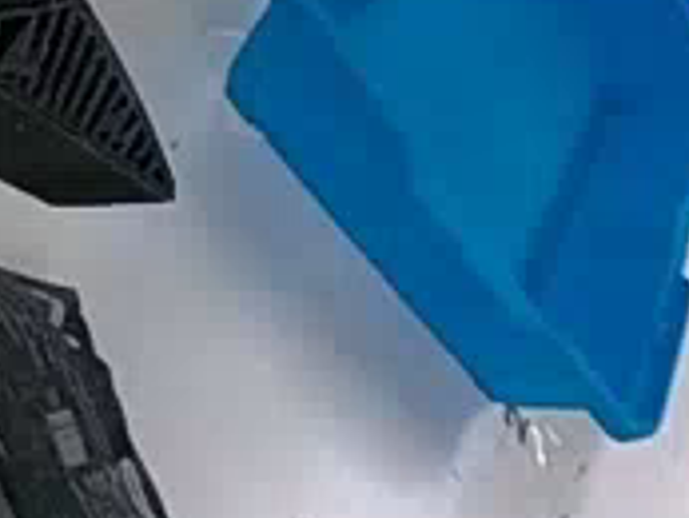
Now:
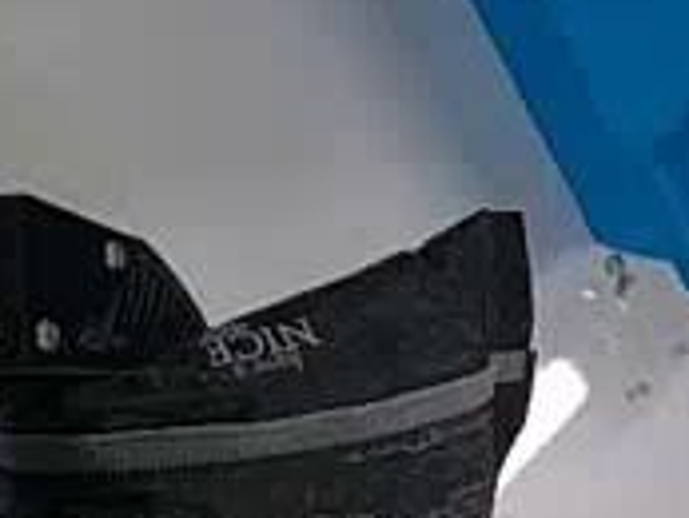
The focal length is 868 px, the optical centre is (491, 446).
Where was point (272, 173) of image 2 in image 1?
[202, 450]
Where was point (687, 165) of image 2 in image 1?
[541, 300]
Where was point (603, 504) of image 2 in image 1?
out of view
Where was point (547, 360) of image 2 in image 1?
out of view
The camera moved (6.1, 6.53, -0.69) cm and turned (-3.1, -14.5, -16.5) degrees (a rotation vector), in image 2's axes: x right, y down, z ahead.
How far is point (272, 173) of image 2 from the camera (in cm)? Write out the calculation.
Match in image 1: (202, 450)
Lens distortion: small
Without the rotation = (202, 450) rotated by (3.1, 14.5, 16.5) degrees = (445, 356)
Shift in y = 356 − 173 = 183 px
Pixels from centre = 356 − 446 = -90 px
Depth = (focal length × move down − pixels from centre × move ahead) / shift = (868 × 6.53 − (-90) × (-0.69)) / 183 = (5668.04 − 62.1) / 183 = 5605.94 / 183 = 30.6 cm
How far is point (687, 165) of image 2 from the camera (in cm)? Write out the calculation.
Match in image 1: (541, 300)
Lens distortion: small
Without the rotation = (541, 300) rotated by (3.1, 14.5, 16.5) degrees = (819, 297)
Shift in x = 819 − 687 = 132 px
Pixels from centre = 819 − 491 = 328 px
Depth = (focal length × move right − pixels from centre × move ahead) / shift = (868 × 6.1 − 328 × (-0.69)) / 132 = (5294.8 − (-226.32)) / 132 = 5521.12 / 132 = 41.8 cm
